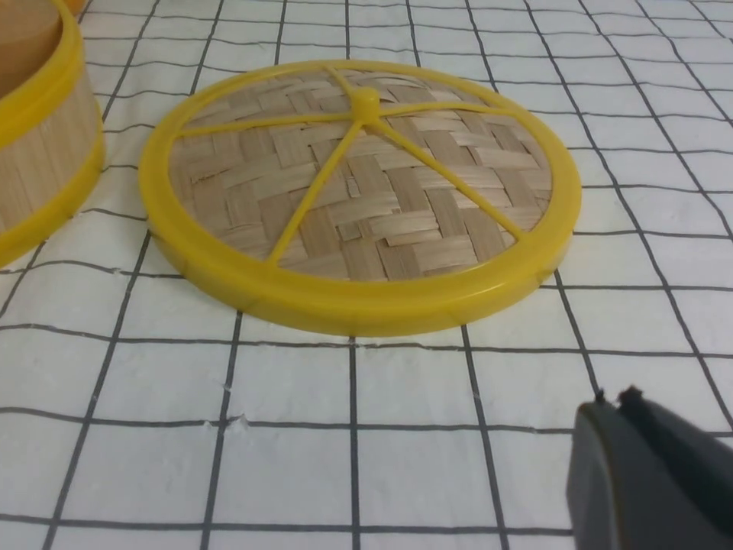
Measured from the camera, the lid at pixel (363, 190) is 313 millimetres away.
Measured from the camera, point (67, 413) is 251 millimetres away.
Measured from the camera, point (177, 334) is 284 millimetres away.
Measured from the camera, point (406, 388) is 269 millimetres away.
Measured from the camera, point (468, 260) is 294 millimetres away.
